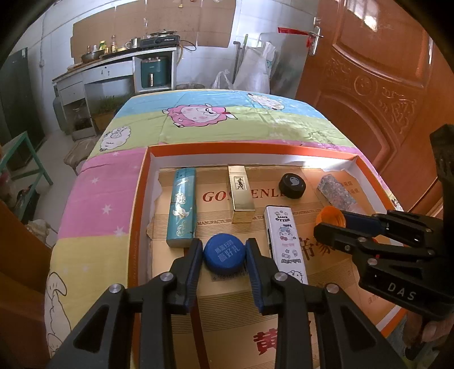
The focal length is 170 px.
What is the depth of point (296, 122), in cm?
32.8
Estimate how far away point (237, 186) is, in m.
0.154
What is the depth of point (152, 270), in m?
0.112
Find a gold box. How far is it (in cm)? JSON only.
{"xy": [241, 193], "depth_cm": 14.9}
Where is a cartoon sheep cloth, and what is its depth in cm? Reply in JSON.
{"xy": [198, 113], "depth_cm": 29.2}
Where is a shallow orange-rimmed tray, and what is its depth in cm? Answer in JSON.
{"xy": [255, 149], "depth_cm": 18.7}
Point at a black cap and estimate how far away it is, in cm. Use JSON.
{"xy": [292, 186], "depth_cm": 17.4}
